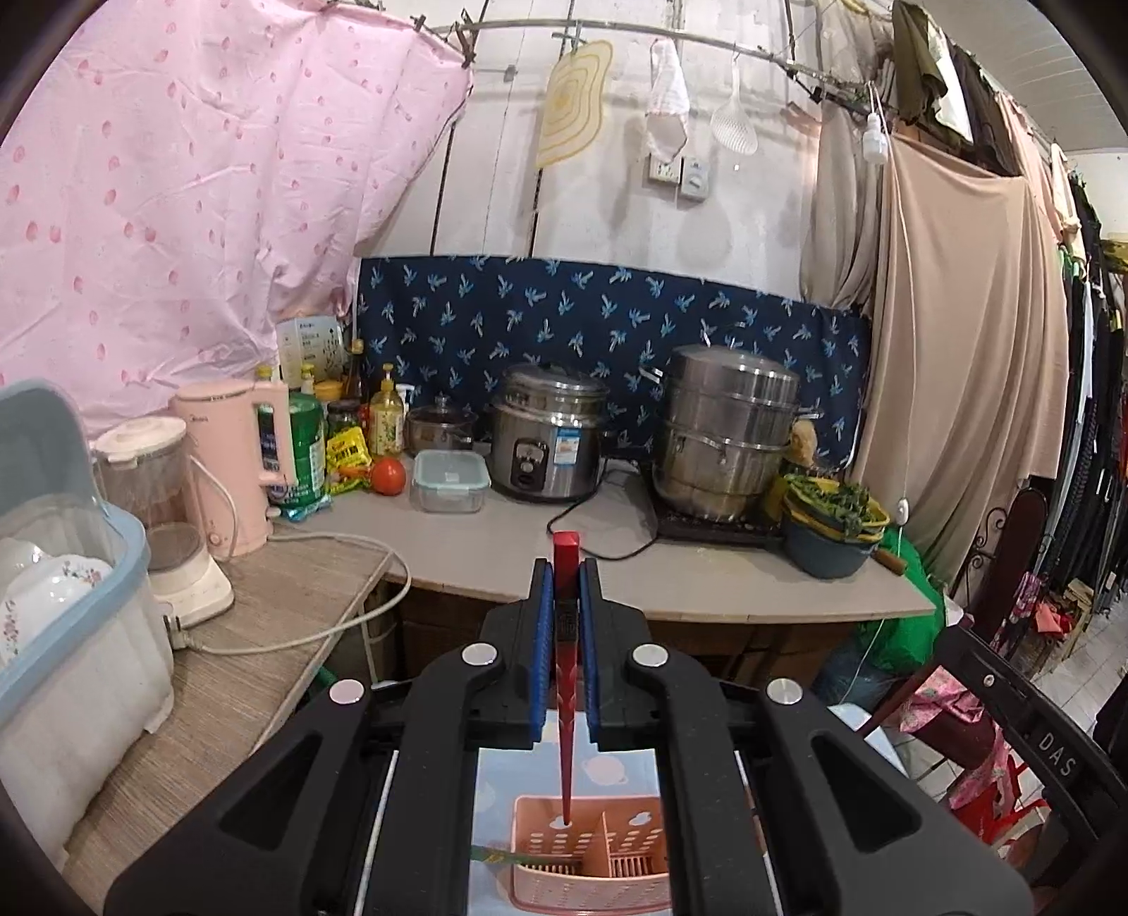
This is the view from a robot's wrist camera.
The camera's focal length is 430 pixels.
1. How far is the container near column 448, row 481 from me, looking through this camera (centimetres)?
79.0
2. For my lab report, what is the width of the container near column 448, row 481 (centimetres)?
14.9
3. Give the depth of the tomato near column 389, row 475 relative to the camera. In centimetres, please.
82.4
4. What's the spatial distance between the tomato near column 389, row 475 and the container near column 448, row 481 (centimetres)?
14.1
